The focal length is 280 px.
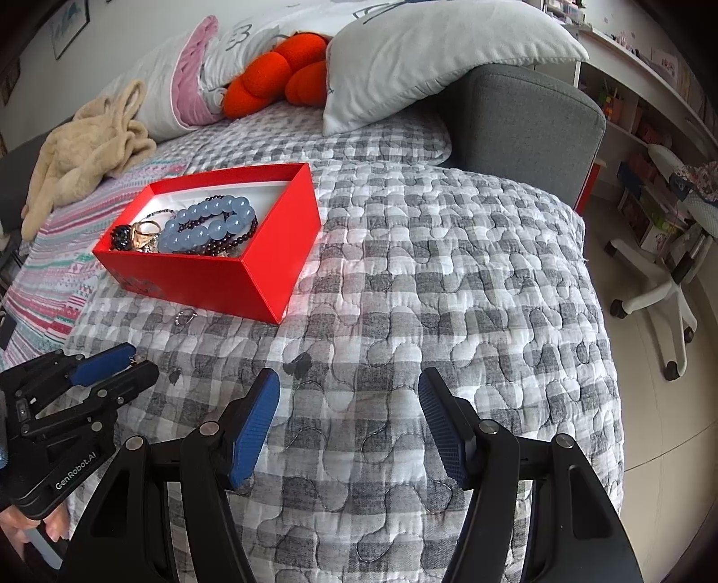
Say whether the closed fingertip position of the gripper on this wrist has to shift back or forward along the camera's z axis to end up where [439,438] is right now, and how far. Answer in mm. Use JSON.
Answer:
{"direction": "back", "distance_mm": 44}

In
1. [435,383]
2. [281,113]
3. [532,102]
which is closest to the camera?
[435,383]

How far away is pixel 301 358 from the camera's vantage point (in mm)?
147

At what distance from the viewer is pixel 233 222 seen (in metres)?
0.15

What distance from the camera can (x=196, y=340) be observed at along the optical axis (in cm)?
16.0

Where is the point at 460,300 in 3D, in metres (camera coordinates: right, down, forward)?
(0.066, -0.001, 0.159)

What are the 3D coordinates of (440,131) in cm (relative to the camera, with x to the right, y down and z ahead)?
(13.8, -26.4, 35.0)

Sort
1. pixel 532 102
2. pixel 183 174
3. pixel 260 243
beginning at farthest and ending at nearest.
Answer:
pixel 183 174, pixel 532 102, pixel 260 243

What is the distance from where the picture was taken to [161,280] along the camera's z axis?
0.16 metres

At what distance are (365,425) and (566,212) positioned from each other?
313 millimetres

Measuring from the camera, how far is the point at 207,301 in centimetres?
16.3

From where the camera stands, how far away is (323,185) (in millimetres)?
247

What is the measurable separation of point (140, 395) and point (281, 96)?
759 mm

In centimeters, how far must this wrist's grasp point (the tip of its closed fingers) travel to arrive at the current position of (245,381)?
6.1

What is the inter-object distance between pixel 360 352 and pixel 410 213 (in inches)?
5.03

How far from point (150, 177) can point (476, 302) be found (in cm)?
67.4

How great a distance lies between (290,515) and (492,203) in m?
0.27

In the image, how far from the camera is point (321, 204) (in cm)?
22.9

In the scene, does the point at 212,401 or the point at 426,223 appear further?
the point at 426,223

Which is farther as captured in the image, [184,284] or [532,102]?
[532,102]

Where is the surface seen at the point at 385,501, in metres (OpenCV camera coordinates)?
(0.015, 0.089, 0.099)

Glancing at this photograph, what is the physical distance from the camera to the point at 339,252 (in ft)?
0.63

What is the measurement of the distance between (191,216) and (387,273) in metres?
0.15

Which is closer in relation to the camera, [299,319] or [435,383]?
[435,383]

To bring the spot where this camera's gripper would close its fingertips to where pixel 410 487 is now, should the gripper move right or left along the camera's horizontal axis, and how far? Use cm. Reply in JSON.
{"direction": "right", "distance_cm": 2.6}

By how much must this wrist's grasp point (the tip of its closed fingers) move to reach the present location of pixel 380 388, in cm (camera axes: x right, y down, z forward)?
(1.4, 0.6, 0.4)

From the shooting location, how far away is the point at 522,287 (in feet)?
0.53
